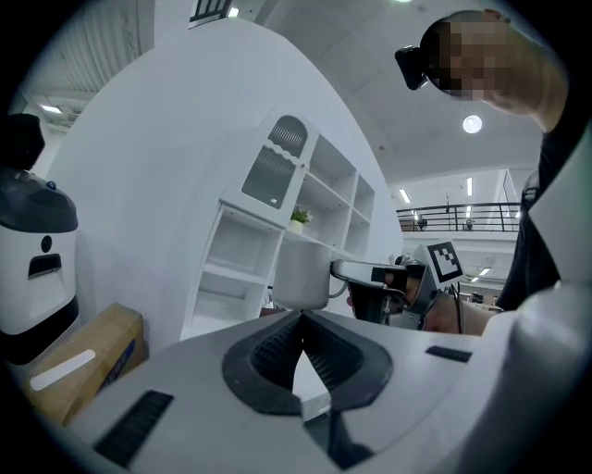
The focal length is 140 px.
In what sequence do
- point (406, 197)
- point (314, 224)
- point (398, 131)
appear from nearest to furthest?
point (314, 224), point (398, 131), point (406, 197)

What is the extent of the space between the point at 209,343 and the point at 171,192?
31.47 inches

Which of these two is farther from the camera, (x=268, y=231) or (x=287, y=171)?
(x=268, y=231)

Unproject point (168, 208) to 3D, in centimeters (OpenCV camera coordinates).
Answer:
(-62.6, -14.3, 53.0)

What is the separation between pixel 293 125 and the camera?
24.49 inches

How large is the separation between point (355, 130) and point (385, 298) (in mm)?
1882

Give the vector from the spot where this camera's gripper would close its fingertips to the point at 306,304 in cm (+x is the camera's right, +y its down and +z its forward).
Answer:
(0.5, 3.8, 7.2)

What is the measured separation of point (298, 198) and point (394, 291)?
0.82m

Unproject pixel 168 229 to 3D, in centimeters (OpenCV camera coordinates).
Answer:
(-61.9, -4.3, 53.1)

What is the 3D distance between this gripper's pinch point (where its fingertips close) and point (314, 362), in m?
0.05

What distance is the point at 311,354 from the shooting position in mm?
92

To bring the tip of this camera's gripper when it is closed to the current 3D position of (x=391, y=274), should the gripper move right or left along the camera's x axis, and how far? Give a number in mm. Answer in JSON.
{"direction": "right", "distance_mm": 118}

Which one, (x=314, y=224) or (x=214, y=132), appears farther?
(x=314, y=224)

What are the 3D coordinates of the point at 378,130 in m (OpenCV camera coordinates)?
(2.752, -3.635, 3.638)

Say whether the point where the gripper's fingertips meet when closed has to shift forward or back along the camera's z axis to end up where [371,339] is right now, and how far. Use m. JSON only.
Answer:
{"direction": "back", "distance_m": 0.050}

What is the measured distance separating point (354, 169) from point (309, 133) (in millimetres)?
447

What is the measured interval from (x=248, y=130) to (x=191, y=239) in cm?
71.7

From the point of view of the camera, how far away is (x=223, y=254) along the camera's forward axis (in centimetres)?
68.3

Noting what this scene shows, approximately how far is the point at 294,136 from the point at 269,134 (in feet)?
0.47

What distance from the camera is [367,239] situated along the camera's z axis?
3.261 feet

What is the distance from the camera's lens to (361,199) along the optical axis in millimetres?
1137

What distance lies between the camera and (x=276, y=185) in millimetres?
582

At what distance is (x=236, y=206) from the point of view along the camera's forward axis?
1.620 feet

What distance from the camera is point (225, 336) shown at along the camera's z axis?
6.5 cm

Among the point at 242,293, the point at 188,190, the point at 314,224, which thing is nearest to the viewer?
the point at 188,190

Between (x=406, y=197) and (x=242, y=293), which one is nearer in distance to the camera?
(x=242, y=293)

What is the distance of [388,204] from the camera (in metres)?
1.75
